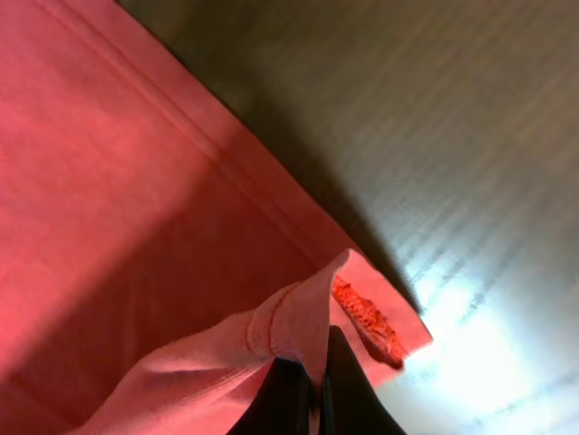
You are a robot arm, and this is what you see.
Is point <387, 390> nearer to the camera than point <498, 283>, or the other way round?
Answer:
point <498, 283>
Is point <141, 138> nearer to the camera than point <496, 402>, or the other way round?
Answer:
point <141, 138>
Is point <270, 112> nearer to the camera than point <54, 340>, or the other way round?
Answer:
point <270, 112>
depth from camera for point <155, 108>
In millimetres, please.
Answer:
148
need distance point <496, 402> to point <141, 138>
In millimetres, please.
Answer:
195
Tell me how far it is between point <498, 283> and point <387, 390>. In millimetres, please.
Answer:
72
